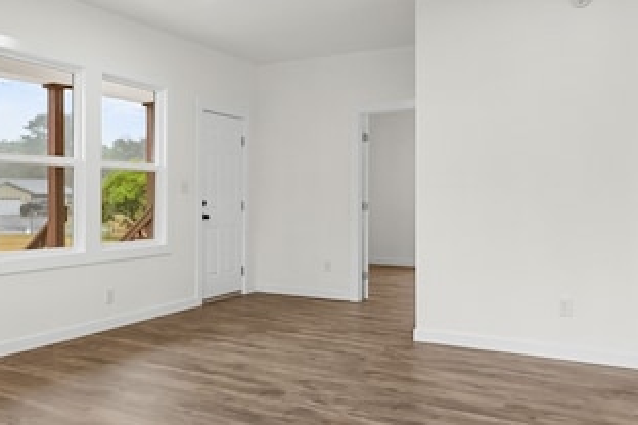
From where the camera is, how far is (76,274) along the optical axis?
15.0 feet

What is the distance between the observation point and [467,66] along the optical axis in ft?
15.1

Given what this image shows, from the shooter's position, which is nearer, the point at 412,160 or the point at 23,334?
the point at 23,334

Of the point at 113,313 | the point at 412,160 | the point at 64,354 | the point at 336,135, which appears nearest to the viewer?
the point at 64,354

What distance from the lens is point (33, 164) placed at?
4.28 m

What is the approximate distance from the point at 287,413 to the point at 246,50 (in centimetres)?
432

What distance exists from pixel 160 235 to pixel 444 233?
2.65 metres

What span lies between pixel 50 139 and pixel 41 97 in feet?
1.13

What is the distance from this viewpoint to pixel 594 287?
431cm

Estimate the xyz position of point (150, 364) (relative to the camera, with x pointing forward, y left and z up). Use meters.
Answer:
(3.93, 1.17, -1.04)

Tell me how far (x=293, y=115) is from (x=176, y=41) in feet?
5.63

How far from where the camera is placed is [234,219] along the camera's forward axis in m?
6.75

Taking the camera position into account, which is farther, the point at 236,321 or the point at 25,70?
the point at 236,321

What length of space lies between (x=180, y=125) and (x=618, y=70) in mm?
3731

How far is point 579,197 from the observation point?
4.33m

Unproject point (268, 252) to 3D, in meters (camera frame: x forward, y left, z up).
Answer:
(7.02, 0.63, -0.47)

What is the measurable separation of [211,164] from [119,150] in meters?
1.32

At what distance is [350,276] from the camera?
660 centimetres

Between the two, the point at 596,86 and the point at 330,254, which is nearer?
the point at 596,86

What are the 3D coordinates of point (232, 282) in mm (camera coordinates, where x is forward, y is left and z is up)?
(6741, 1037, -815)

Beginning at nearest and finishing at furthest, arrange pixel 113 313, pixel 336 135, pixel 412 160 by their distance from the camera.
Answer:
pixel 113 313
pixel 336 135
pixel 412 160

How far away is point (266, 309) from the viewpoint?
6005 mm

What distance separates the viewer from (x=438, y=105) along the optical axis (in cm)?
471
